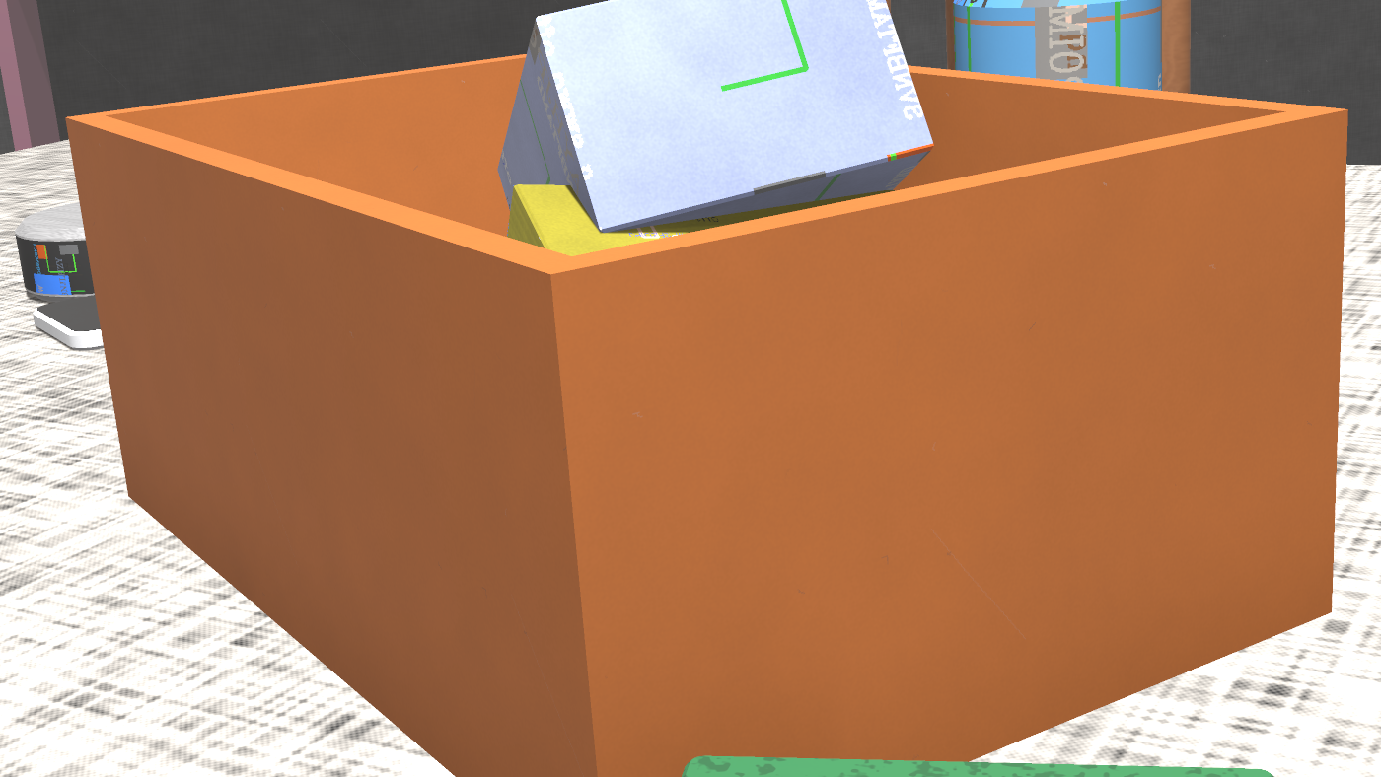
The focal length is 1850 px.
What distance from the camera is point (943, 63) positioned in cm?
300.1

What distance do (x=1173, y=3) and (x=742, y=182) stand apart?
523 mm

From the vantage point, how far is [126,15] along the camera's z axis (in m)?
2.740

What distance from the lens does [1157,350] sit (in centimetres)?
39.0

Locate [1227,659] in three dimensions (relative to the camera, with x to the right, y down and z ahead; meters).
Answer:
(0.122, 0.062, 0.422)

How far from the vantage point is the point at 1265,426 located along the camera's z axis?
1.358 feet

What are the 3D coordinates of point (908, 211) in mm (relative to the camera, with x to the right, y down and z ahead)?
(40, -33, 345)

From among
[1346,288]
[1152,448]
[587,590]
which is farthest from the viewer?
[1346,288]

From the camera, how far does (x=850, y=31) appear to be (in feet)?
1.429

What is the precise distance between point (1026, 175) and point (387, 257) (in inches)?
4.96

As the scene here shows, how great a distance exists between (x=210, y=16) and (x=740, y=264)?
2597mm

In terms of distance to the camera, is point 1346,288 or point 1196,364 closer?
point 1196,364

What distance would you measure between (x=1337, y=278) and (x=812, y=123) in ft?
0.405

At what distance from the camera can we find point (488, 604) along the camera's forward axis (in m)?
0.358

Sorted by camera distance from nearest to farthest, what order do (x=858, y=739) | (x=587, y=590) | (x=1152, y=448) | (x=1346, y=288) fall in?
(x=587, y=590), (x=858, y=739), (x=1152, y=448), (x=1346, y=288)

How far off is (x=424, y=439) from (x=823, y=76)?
0.440ft

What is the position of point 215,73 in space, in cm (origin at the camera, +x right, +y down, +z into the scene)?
(-71.4, -47.4, 278.7)

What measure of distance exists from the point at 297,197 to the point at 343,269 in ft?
0.082

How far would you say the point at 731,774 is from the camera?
0.318 m

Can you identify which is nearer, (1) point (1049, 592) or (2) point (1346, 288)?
(1) point (1049, 592)

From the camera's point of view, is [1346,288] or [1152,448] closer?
[1152,448]

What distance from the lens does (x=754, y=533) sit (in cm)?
34.1

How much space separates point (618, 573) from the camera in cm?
32.6
